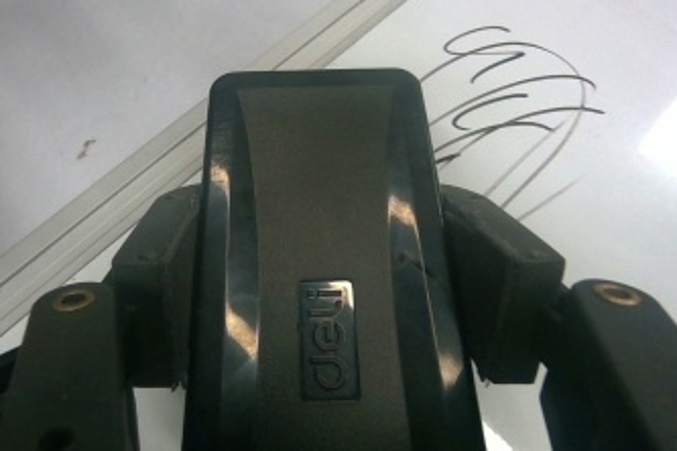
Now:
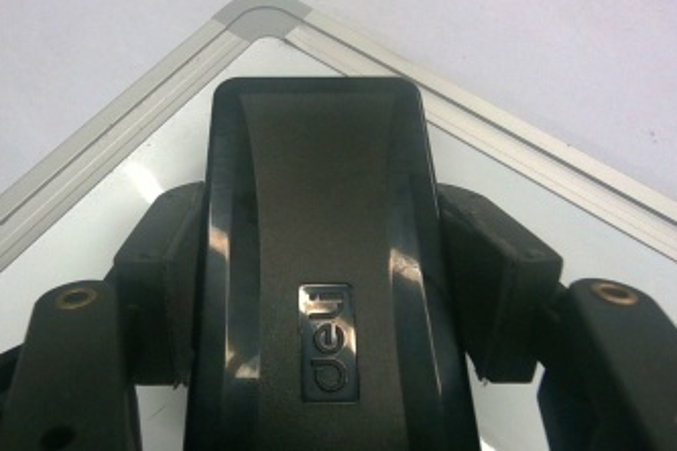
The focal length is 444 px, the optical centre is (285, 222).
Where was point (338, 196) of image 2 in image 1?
moved
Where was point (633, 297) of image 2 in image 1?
on the gripper
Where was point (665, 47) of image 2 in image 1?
out of view
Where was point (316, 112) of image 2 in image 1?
moved
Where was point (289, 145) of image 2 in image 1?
moved
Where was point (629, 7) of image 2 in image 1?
out of view
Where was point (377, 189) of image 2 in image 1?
moved
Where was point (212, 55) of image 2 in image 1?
out of view
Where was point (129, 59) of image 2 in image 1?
out of view
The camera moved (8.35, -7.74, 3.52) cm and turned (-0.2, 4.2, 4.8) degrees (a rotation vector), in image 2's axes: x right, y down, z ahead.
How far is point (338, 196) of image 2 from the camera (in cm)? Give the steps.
Same point in image 1: it moved, so can't triangulate
Depth ≈ 8.3 cm
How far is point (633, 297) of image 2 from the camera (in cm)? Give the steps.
Same point in image 1: it moves with the camera, so can't triangulate
Depth ≈ 6.6 cm
